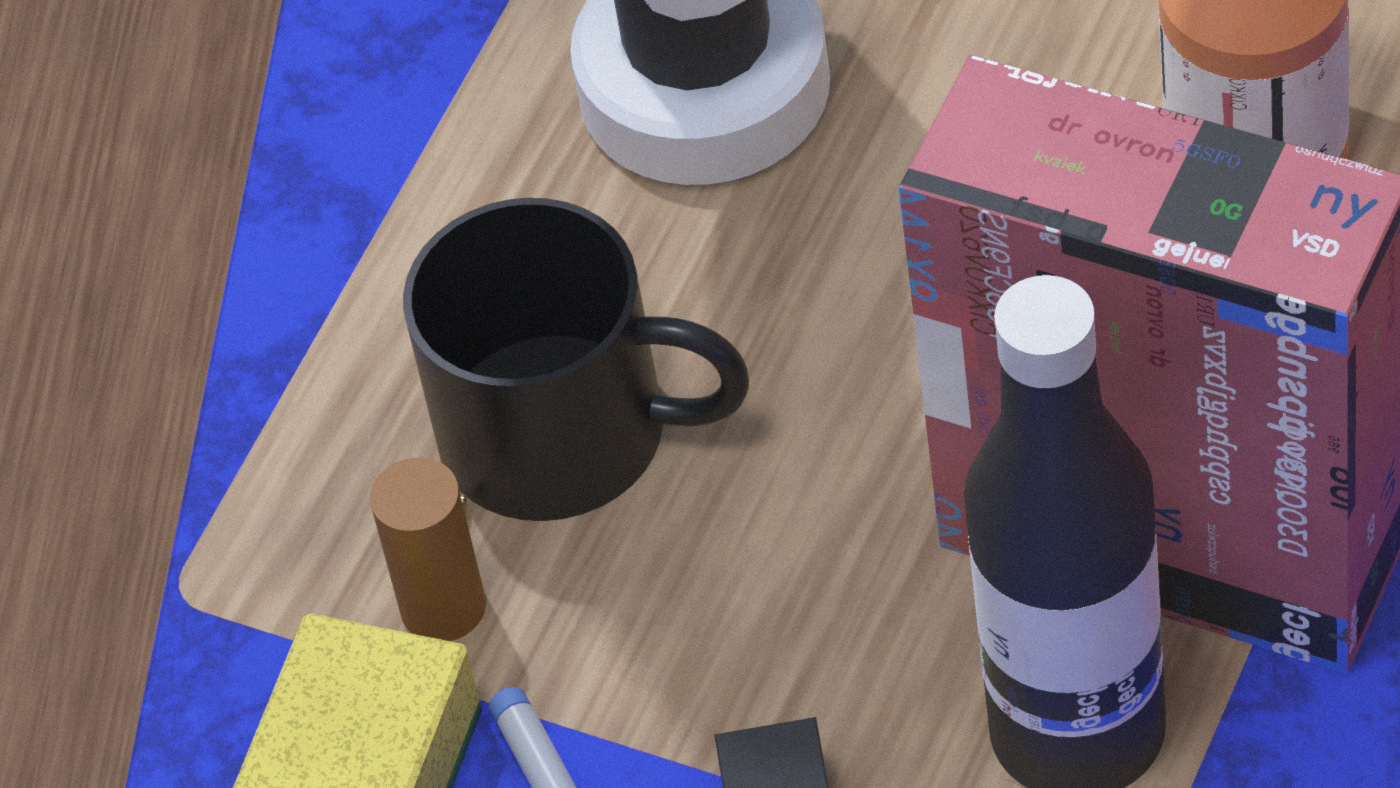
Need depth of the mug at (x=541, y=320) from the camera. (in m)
Relative to the camera, the mug at (x=541, y=320) sits at a depth of 1.81 meters.

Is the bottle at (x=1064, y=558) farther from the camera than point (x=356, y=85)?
nope

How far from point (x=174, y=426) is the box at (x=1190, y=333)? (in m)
Measured point to point, the box at (x=1190, y=333) and point (x=174, y=426) are 1.44 meters apart.

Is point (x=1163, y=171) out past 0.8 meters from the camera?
yep

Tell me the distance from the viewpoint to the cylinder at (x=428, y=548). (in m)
From the lens, the cylinder at (x=428, y=548) is about 1.71 meters away.

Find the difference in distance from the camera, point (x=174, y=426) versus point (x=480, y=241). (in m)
The depth of point (x=174, y=426) exceeds that of point (x=480, y=241) by 1.18 meters.

